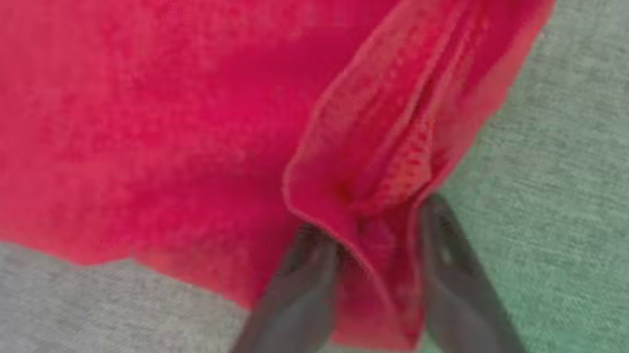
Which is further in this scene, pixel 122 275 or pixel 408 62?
pixel 122 275

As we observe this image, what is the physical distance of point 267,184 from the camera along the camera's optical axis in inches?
3.88

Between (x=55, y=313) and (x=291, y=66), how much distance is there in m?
0.077

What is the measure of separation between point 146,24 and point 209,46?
14mm

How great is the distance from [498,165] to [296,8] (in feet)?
0.171

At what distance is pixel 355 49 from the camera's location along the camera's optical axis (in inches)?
3.54

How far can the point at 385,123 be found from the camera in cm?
8.9

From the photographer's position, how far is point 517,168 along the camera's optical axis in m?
0.094

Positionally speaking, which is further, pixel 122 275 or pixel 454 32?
pixel 122 275

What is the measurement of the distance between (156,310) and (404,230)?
0.188ft

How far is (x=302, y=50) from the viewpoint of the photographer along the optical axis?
9.3cm

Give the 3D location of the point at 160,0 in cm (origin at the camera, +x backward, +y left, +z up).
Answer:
(-9.6, 3.1, 3.6)

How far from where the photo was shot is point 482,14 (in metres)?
0.083

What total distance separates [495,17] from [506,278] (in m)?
0.054

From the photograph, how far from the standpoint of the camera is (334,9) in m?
0.089

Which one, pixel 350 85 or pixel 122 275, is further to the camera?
pixel 122 275

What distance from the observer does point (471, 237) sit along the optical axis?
9.8 centimetres

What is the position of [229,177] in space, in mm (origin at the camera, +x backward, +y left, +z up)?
(-100, 17, 0)

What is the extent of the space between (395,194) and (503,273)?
3.1 cm

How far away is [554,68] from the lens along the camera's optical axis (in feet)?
0.292

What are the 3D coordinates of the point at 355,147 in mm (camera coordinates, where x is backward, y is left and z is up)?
(-90, -8, 6)
